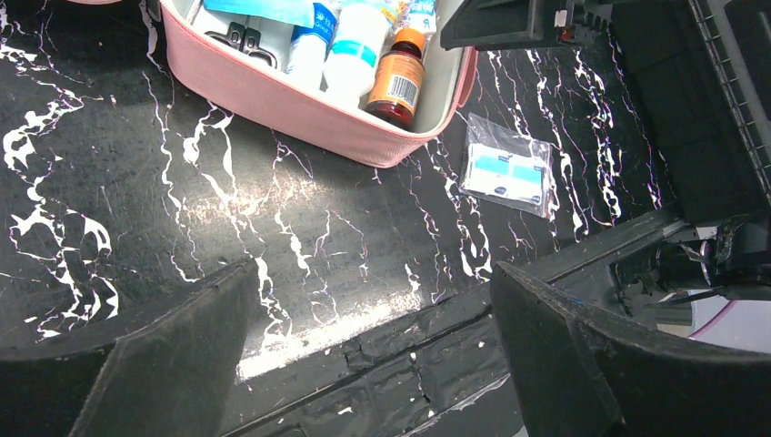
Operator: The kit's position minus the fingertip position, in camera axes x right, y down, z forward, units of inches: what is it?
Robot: -4.0, -5.1, 4.0
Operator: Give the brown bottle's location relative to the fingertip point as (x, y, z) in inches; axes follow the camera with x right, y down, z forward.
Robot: 0.9, -5.8, 7.6
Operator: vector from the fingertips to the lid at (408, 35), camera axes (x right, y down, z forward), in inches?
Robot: 1.2, -7.5, 8.4
